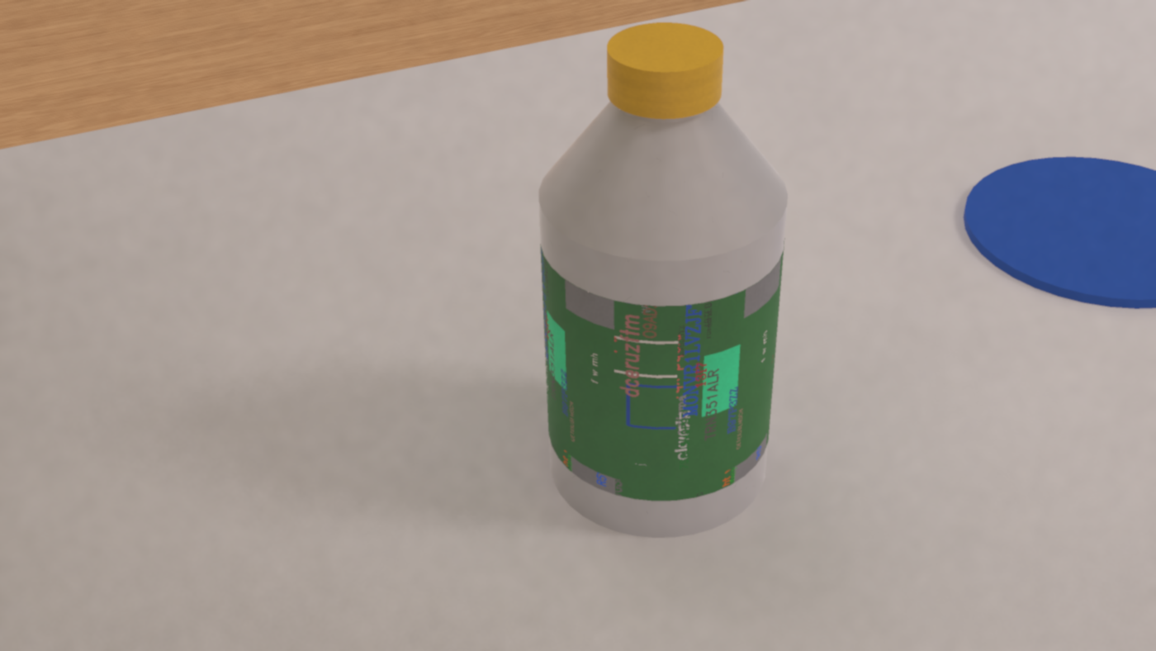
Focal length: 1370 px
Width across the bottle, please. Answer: ~65 millimeters
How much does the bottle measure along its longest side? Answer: ~150 millimeters
